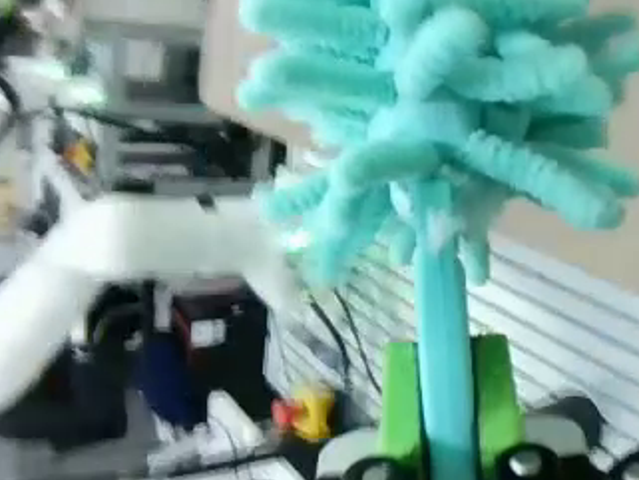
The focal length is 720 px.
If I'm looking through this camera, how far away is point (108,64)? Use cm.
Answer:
I'd estimate 235.7 cm.
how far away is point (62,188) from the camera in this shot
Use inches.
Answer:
It's 110.7 in away.
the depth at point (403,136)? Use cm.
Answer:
Its depth is about 11.3 cm.
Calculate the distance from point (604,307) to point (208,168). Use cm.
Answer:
The distance is about 217.4 cm.
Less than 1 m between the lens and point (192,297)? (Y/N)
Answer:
N
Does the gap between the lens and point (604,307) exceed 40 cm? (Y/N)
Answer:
Y
